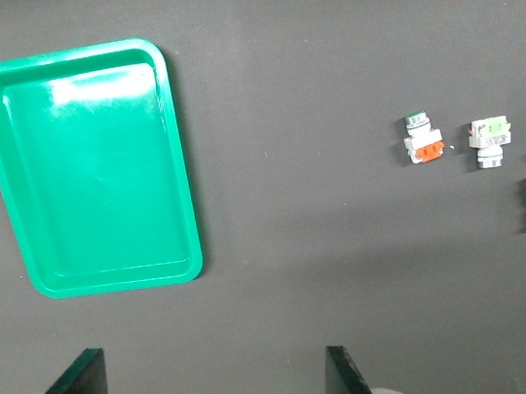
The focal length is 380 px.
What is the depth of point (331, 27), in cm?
47.5
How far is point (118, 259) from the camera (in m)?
0.573
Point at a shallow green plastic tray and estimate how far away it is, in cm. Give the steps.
Location: (78, 124)
Edges: (62, 51), (108, 291)
Size in pixels = sqrt((108 - 62)^2 + (291 - 51)^2) = 244 px
True size ≈ 32.9 cm
Distance from the camera = focal length * true size / size in pixels = 380 * 32.9 / 244 = 51.2 cm
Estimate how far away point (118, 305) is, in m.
0.597
